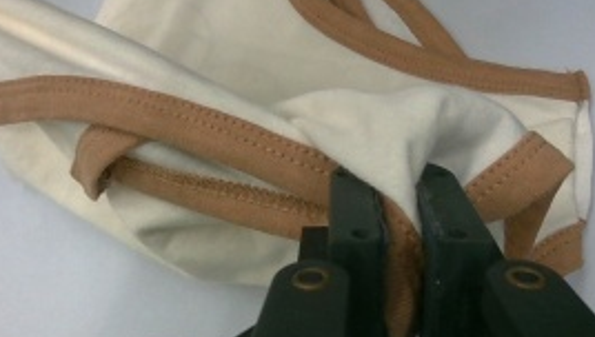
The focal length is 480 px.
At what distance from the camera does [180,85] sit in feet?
0.434

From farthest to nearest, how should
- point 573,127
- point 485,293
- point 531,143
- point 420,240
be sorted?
1. point 573,127
2. point 531,143
3. point 420,240
4. point 485,293

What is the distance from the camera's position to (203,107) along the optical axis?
126mm

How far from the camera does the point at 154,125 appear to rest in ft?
0.409

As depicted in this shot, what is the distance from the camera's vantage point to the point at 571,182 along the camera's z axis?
156 mm

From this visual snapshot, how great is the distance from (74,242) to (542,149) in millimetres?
189

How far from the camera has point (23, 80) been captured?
14.1 cm

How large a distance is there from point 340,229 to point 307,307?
1.9 cm

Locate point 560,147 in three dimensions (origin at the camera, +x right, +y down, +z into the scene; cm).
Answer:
(9.2, -0.7, 15.9)

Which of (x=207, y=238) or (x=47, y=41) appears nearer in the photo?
(x=47, y=41)

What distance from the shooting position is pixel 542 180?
0.117 metres

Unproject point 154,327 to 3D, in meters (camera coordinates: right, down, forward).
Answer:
(-0.054, 0.061, 0.192)

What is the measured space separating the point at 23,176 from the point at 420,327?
20.5 cm

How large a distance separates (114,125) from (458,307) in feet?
0.317

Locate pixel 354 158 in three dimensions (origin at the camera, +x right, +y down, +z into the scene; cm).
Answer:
(1.3, -0.2, 10.4)

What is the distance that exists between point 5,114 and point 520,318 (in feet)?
0.472

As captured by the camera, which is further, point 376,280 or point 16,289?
point 16,289

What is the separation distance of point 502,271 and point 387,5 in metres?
0.159

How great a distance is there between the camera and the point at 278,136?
0.119 m

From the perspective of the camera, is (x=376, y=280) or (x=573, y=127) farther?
(x=573, y=127)

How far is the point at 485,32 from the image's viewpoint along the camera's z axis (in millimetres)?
186

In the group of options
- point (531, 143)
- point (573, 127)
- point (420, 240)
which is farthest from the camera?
point (573, 127)

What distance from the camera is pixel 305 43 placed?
21.0cm
